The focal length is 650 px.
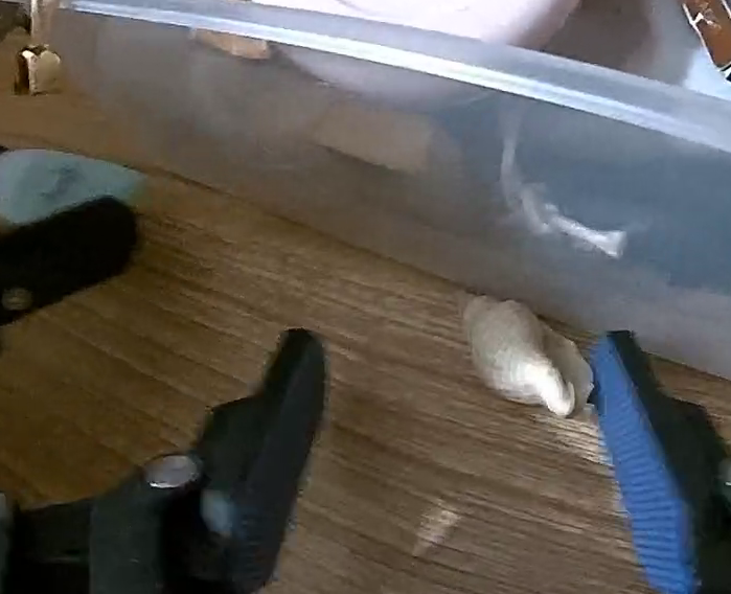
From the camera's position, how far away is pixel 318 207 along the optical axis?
0.146 meters

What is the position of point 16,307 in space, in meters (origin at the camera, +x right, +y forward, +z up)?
(-0.071, 0.118, -0.005)

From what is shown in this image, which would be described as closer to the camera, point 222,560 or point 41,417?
point 222,560

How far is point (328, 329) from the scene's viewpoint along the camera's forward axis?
0.483 ft

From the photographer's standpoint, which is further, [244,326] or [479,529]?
[244,326]

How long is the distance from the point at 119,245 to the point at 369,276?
0.193 ft

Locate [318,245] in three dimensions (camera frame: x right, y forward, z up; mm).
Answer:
(-12, 159, 13)

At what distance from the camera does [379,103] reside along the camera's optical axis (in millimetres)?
91

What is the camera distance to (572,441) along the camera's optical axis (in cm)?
12.0

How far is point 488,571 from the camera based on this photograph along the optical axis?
113mm

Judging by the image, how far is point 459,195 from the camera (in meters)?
0.105

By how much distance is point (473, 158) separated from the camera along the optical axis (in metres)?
0.093

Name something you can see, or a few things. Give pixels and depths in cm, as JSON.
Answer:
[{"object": "shell", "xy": [521, 356], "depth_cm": 11.8}]

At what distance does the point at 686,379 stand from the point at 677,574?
6.2 cm

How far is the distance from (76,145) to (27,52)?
103 millimetres

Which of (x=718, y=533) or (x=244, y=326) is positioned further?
(x=244, y=326)

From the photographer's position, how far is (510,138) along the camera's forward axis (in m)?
0.083

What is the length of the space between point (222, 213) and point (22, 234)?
0.199ft
